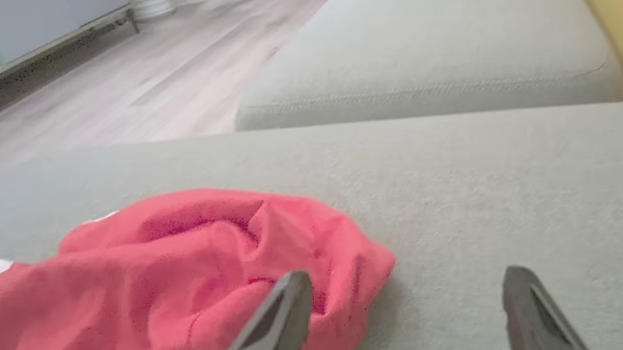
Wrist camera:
Input: What distance separates the point at x=621, y=19 from the camera?
Output: approx. 64 centimetres
Input: Could you estimate how much farther the point at x=425, y=147 is from the camera than the point at x=409, y=348?
Output: approx. 17 centimetres
Input: Checking: how far is the point at x=142, y=82 from my camera right now?
Output: approx. 230 centimetres
Input: Tell me which of the point at x=75, y=126 and the point at x=246, y=49 is more distant from the lens.
Output: the point at x=246, y=49
Input: what is distance of the point at x=610, y=324 to the camera
Output: approx. 20 centimetres
Input: I need the actual distance from the point at x=621, y=19 to the point at x=409, y=348, not the on-screen one.
Output: approx. 65 centimetres
Input: How far is it from the point at x=425, y=147 over to the point at x=75, y=126?
Output: approx. 186 centimetres
